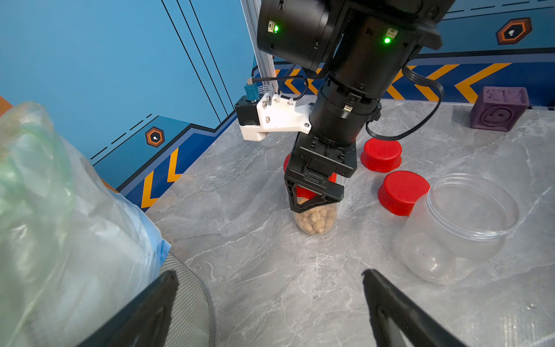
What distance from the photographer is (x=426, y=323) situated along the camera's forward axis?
63 millimetres

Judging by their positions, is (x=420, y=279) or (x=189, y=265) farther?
(x=189, y=265)

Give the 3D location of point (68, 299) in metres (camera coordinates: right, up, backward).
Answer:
(-0.115, -0.068, -0.110)

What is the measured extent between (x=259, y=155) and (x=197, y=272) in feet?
0.912

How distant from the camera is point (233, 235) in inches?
14.49

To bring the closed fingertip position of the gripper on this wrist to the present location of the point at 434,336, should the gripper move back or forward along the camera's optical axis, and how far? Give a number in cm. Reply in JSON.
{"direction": "back", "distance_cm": 3.6}

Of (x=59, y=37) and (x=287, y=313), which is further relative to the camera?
(x=59, y=37)

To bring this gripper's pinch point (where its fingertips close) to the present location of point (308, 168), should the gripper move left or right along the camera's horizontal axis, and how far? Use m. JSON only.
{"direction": "right", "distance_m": 0.040}

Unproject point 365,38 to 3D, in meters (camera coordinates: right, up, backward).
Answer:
(0.073, 0.095, -0.149)

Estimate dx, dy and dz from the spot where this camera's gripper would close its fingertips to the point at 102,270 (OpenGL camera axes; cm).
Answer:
(-11.4, -1.3, -3.5)

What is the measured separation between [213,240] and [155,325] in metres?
0.306

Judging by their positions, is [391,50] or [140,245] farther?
[140,245]

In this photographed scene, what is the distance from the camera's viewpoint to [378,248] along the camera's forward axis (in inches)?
11.54

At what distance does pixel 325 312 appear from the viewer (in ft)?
0.849

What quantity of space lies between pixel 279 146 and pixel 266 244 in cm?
24.3

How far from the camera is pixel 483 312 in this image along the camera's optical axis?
0.223 metres

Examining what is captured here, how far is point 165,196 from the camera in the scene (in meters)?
0.488

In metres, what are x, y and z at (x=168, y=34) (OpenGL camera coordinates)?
(-0.238, 0.294, -0.447)

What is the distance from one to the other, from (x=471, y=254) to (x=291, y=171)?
18.4 centimetres

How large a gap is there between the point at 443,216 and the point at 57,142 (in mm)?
312

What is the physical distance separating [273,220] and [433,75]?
53.5 cm

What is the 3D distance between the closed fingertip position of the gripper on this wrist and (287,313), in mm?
220

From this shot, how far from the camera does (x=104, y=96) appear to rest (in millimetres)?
379

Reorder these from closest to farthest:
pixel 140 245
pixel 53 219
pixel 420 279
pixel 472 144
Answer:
1. pixel 53 219
2. pixel 140 245
3. pixel 420 279
4. pixel 472 144

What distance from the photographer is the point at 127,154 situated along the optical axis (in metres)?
0.433

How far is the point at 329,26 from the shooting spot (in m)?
0.148

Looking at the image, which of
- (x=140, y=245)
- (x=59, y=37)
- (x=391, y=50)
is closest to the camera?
(x=391, y=50)
